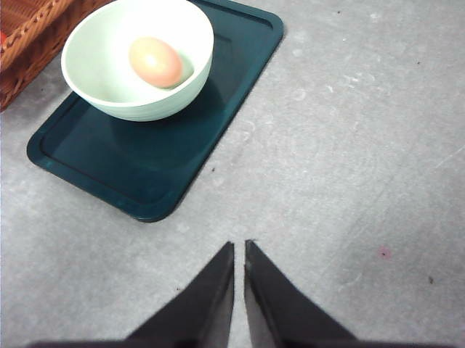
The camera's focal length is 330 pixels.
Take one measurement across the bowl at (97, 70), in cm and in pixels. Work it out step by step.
Actual size ≈ 12.6 cm
Edge pixels: (61, 60), (211, 60)
Size in the image = 211 − 61 = 150 px
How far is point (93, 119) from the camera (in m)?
0.33
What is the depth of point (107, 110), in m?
0.28
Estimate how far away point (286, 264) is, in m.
0.26
